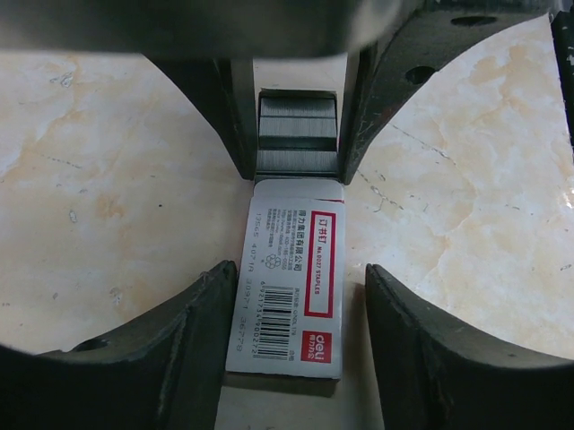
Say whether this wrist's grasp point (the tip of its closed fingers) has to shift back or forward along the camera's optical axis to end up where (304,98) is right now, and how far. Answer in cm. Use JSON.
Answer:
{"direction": "forward", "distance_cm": 2.2}

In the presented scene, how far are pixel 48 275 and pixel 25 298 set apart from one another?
0.034 feet

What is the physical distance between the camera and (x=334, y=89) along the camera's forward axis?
187 millimetres

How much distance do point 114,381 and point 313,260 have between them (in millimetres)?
88

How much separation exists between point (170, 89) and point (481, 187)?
5.84 inches

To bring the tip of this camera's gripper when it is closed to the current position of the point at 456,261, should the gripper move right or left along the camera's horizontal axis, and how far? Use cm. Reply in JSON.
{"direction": "right", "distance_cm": 6.3}

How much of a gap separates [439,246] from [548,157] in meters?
0.07

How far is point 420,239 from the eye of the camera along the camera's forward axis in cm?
15.4

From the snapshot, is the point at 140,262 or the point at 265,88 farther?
the point at 265,88

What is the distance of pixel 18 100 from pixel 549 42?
273 mm

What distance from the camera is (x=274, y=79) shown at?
0.620 feet

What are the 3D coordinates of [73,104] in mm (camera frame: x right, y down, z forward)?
(-97, -51, 178)

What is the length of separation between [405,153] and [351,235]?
0.160ft

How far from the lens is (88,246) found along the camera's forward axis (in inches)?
5.85

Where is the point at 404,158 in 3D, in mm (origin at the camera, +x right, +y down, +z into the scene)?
(53, -25, 171)

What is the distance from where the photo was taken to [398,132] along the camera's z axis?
177 millimetres

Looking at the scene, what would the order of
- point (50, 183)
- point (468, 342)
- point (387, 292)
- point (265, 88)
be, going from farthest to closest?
point (265, 88), point (50, 183), point (387, 292), point (468, 342)

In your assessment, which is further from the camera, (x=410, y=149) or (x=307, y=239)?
(x=410, y=149)

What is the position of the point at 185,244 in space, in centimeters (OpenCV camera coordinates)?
(-3.9, 1.1, 15.0)

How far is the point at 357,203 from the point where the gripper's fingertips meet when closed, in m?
0.04

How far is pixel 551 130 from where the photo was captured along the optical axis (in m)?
0.18

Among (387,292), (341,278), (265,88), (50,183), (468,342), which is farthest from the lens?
(265,88)

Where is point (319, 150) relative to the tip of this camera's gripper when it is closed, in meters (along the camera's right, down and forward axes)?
(0.010, -0.046, 0.010)

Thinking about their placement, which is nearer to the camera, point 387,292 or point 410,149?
point 387,292

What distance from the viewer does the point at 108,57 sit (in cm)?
19.1

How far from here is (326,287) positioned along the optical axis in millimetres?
134

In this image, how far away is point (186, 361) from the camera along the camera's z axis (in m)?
0.09
